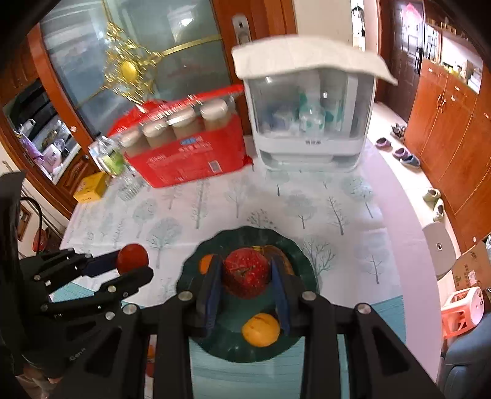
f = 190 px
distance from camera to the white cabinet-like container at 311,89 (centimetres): 27.9
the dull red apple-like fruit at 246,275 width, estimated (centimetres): 2.9
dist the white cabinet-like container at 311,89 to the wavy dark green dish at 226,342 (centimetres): 46.7
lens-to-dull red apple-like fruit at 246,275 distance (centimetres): 10.6
